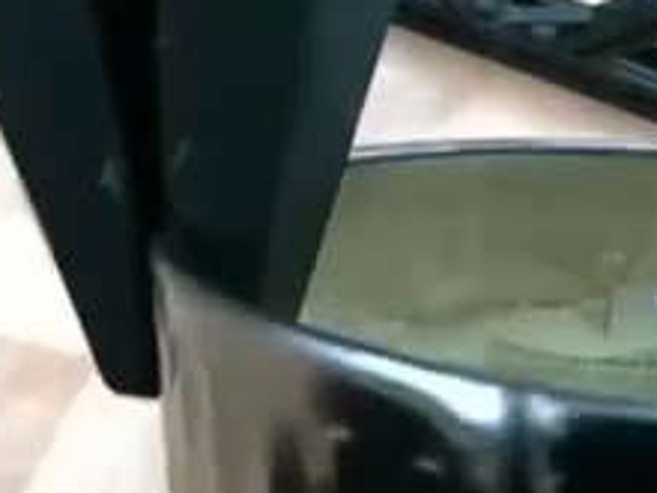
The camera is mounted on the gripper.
[request] distance pixel (571,231) and pixel (120,228)
Give it in centimeters. Roughly is fine.
[reply] approximately 7 cm
[request] Which one's nearer, pixel (88,135) or pixel (482,186)?
[reply] pixel (88,135)
[request] Camera-wise, pixel (610,213) or pixel (646,103), which is closer?
[reply] pixel (610,213)
[request] Measure how far pixel (646,103) and pixel (88,135) are from each other. Give it in centimeters. Roughly is fine.
[reply] approximately 51 cm
